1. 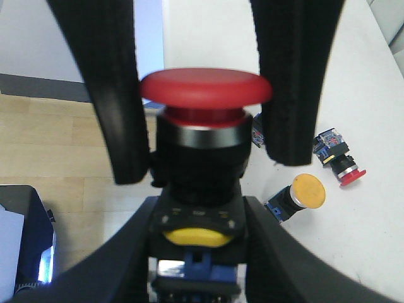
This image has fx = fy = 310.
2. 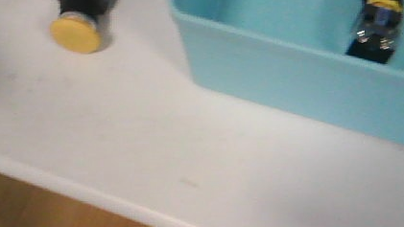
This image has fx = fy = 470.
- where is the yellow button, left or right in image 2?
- left
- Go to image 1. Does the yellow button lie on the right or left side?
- right
